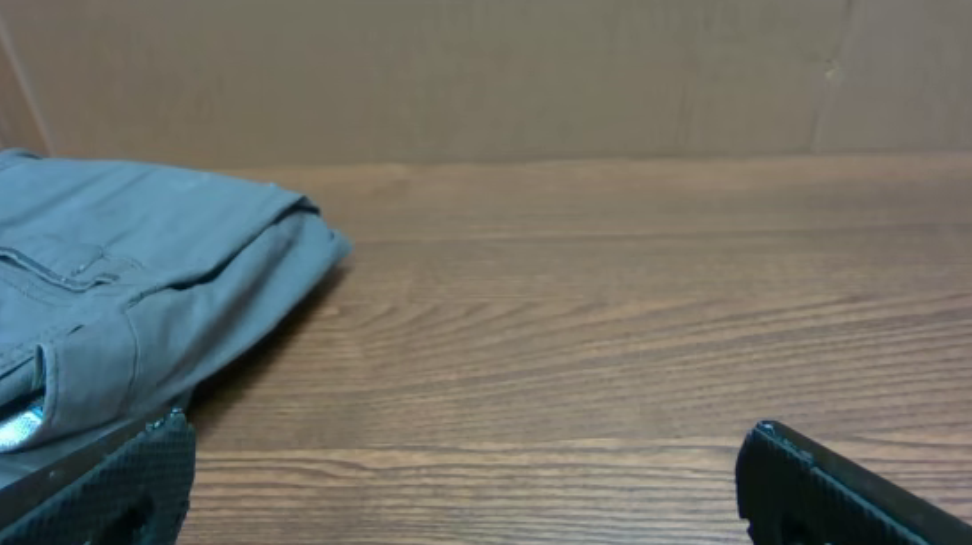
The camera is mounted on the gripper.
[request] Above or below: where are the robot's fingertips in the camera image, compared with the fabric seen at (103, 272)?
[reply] Below
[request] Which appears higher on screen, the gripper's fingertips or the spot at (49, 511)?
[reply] The gripper's fingertips
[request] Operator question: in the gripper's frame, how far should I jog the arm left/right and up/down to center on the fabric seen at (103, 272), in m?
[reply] Left 0.214 m / down 0.093 m
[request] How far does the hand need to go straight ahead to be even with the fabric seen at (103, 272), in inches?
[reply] Around 8.6 in
